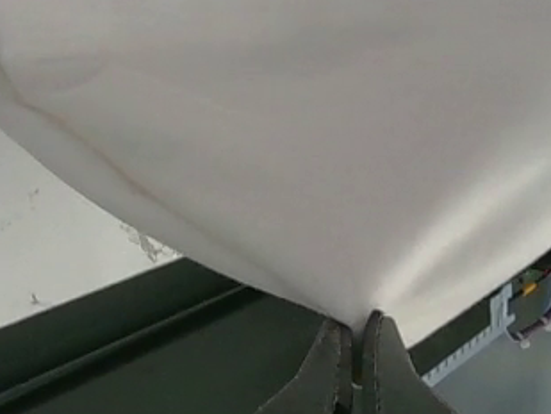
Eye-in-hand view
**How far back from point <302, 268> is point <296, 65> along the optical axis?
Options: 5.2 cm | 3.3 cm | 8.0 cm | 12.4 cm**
8.0 cm

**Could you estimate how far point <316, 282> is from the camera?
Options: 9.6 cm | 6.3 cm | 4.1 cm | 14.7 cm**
14.7 cm

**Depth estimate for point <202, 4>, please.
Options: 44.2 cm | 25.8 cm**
25.8 cm

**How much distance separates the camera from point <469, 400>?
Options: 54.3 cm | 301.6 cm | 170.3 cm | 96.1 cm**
54.3 cm

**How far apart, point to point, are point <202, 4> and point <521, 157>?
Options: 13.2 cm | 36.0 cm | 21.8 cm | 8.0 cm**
13.2 cm

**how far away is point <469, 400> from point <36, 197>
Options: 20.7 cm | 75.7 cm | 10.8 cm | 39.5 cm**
39.5 cm

